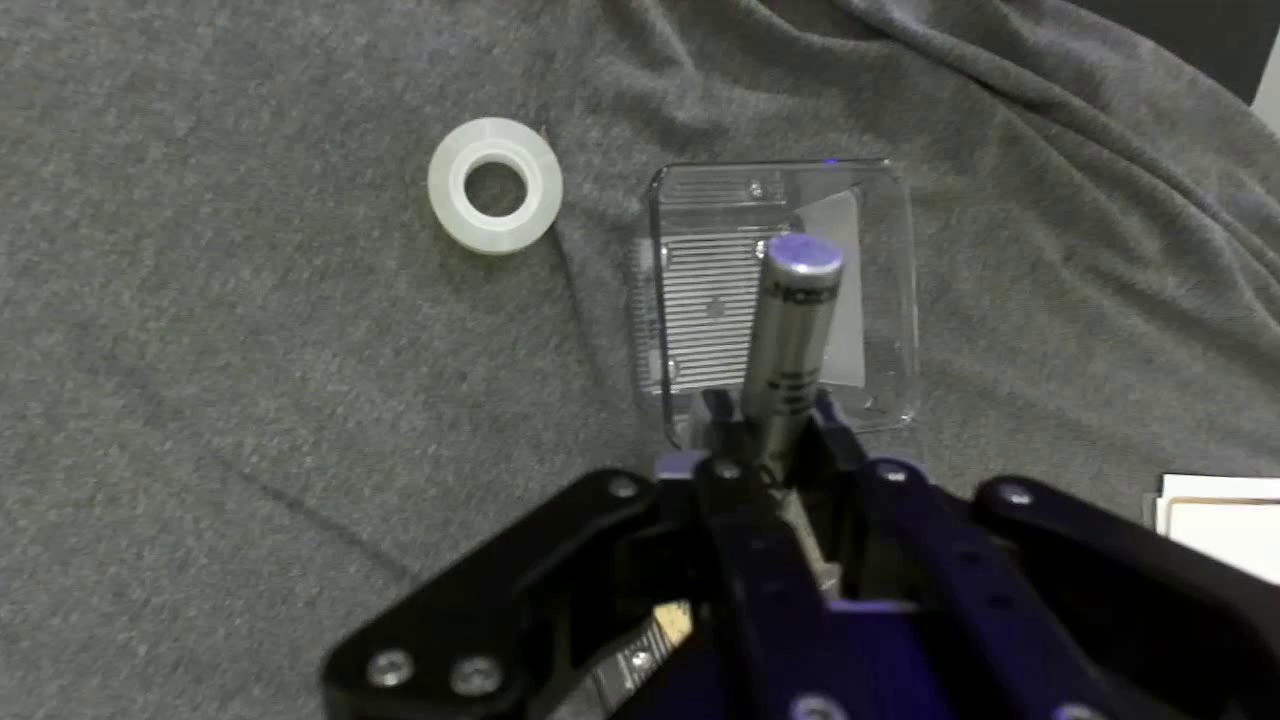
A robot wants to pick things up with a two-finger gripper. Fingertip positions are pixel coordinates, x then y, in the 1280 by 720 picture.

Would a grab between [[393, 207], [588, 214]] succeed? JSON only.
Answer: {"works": true}

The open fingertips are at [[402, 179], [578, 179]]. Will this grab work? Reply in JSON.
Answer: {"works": true}

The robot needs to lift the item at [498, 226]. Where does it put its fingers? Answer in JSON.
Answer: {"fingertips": [[403, 165], [580, 216]]}

